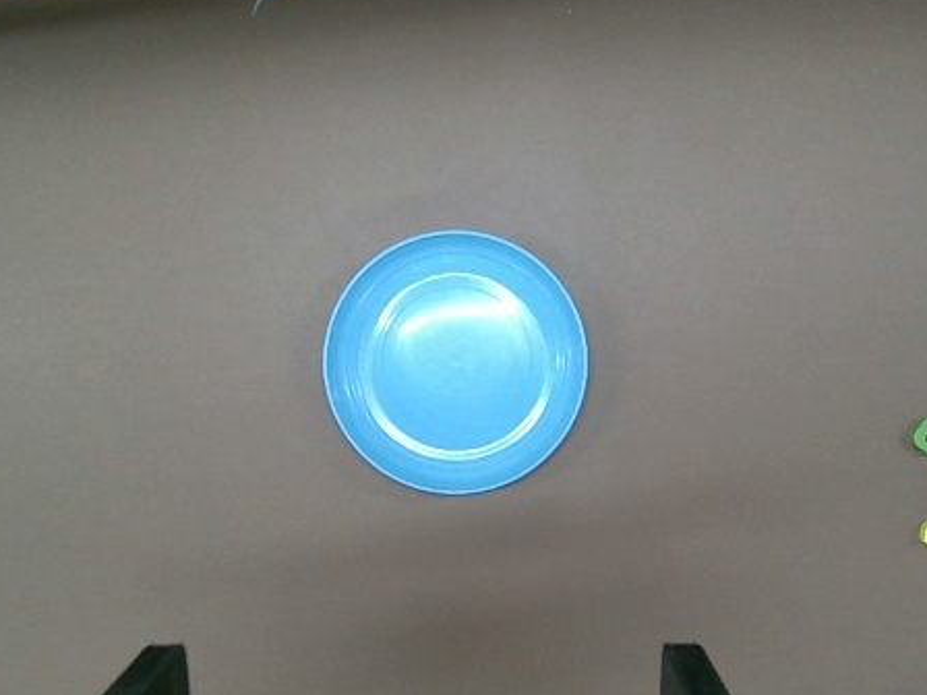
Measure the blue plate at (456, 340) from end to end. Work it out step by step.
Physical span ≈ 19.6 cm
Endpoints: (323, 363), (586, 363)
Span in pixels = 586 - 323 = 263 px
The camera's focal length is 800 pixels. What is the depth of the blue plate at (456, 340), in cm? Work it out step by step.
Depth = focal length * physical span / span in pixels = 800 * 19.6 / 263 = 59.6 cm
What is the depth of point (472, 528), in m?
0.62
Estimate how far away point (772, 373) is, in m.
0.62
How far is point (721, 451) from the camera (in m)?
0.62
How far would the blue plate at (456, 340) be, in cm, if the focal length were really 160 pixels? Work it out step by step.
Depth = focal length * physical span / span in pixels = 160 * 19.6 / 263 = 11.9 cm
